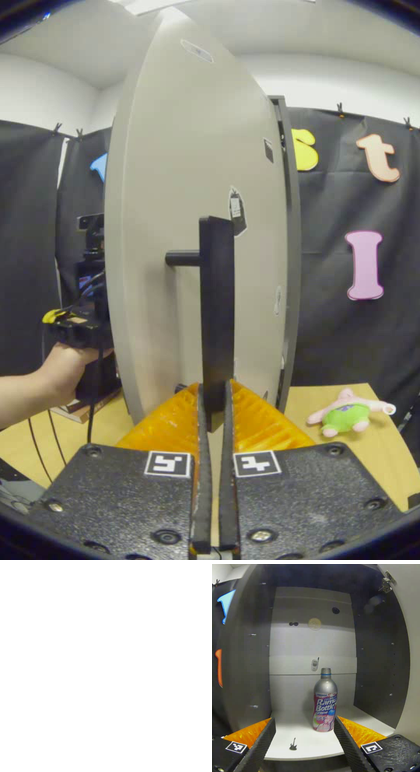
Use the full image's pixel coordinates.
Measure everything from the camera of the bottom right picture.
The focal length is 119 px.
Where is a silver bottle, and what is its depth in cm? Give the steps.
Pixel: (325, 702)
Edge pixels: (313, 699), (336, 700)
Apparent size = sqrt((336 - 313)^2 + (700 - 699)^2) = 23 px
Physical size: about 5.3 cm
Distance = focal length * physical size / apparent size = 119 * 5.3 / 23 = 27.4 cm
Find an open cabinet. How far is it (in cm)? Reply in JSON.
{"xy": [309, 741], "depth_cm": 22.0}
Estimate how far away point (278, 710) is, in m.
0.396
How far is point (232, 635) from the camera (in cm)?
12.8
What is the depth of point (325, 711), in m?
0.257
